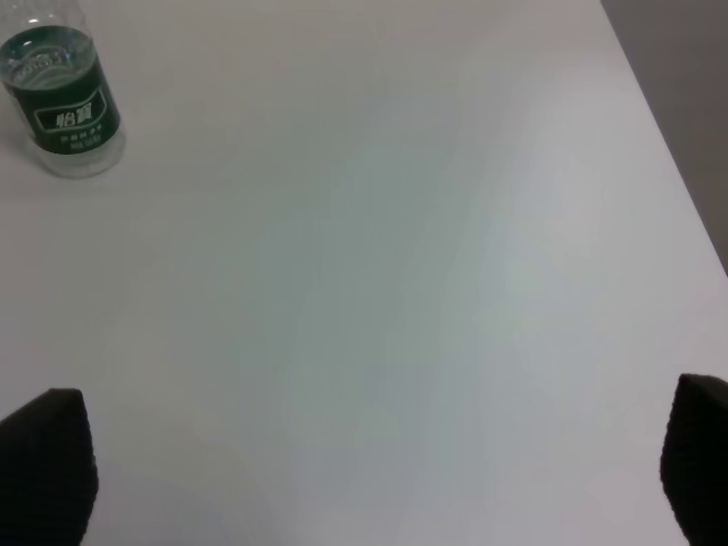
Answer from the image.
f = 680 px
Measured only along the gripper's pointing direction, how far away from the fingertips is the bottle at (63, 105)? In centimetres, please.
Approx. 32.3 cm.
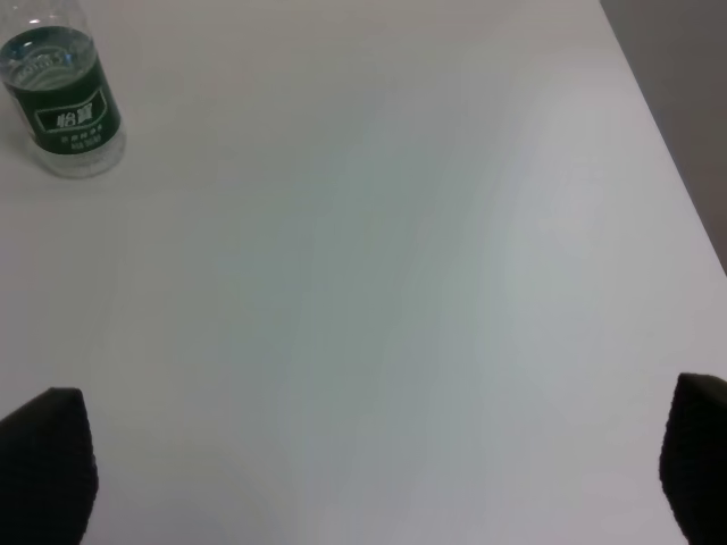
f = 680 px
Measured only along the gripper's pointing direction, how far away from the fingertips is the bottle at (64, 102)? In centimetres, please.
Approx. 32.3 cm.
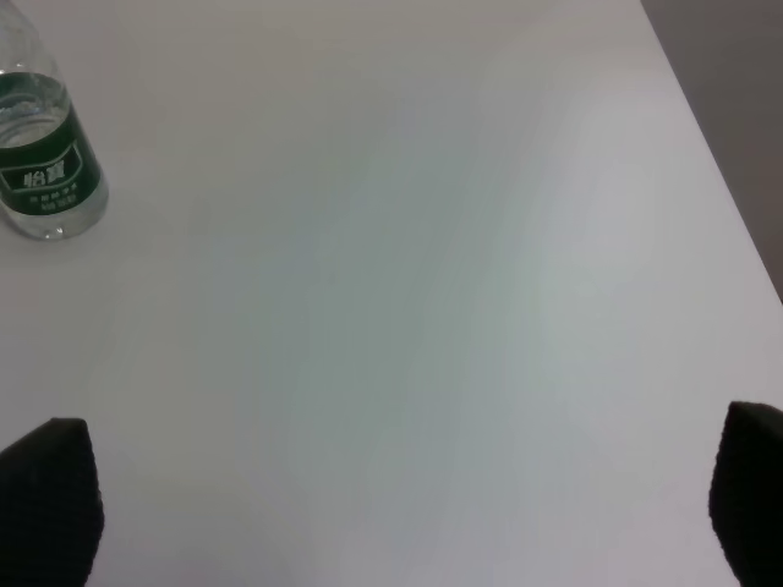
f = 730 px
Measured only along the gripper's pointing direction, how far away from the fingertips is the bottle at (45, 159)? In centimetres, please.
Approx. 28.4 cm.
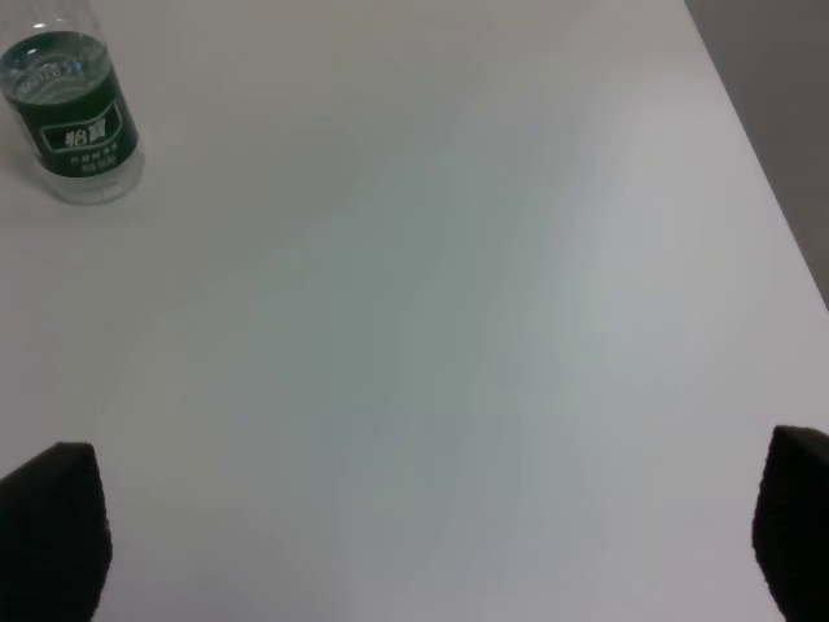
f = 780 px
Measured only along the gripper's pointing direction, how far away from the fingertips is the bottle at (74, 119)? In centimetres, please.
Approx. 32.4 cm.
